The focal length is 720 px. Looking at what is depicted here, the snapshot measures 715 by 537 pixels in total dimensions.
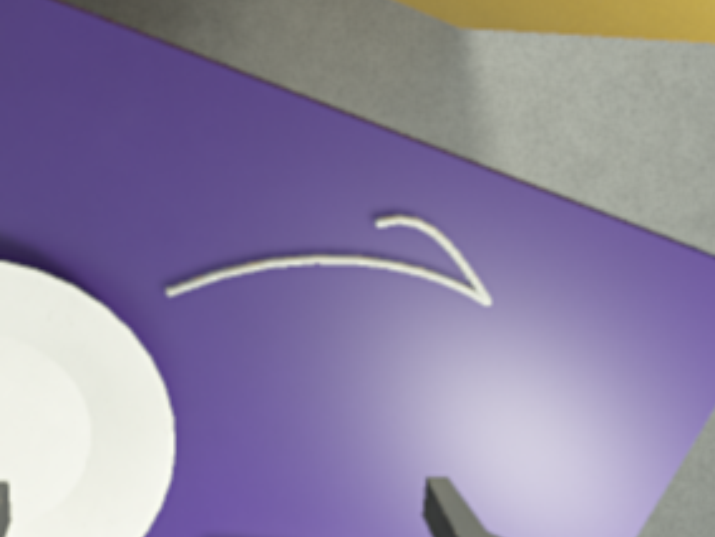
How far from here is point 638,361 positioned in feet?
1.844

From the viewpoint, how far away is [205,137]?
41.8 cm

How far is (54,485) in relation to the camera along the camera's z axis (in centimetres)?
46.3

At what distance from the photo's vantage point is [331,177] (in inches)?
17.71
